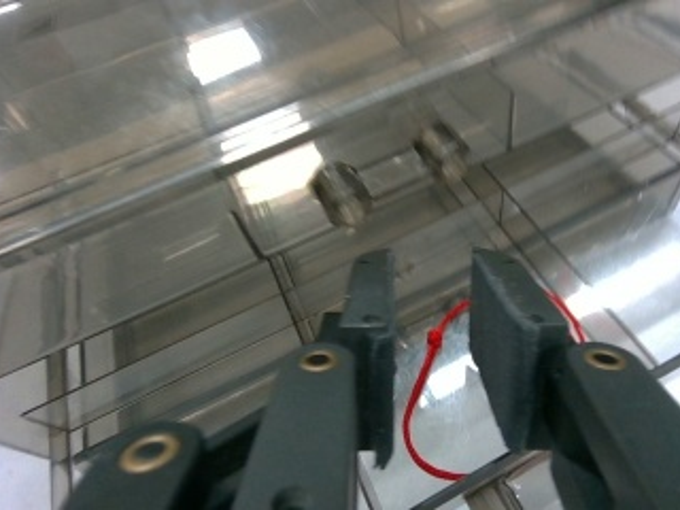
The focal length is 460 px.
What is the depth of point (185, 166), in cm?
8.9
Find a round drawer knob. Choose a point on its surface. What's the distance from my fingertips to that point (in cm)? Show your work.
Where the fingertips would meet: at (434, 285), depth ≈ 11.4 cm
Round drawer knob: at (341, 194), depth ≈ 10.1 cm
Forward = object depth − fingertip depth = 10.1 − 11.4 = -1.3 cm
Right of the fingertips ≈ -2.1 cm
Down from the fingertips ≈ -2.1 cm
Straight-line distance = √(forward² + right² + down²) = √((-1.3)² + (-2.1)² + (-2.1)²) = 3.2 cm
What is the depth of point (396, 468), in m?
0.15
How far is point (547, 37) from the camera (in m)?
0.10
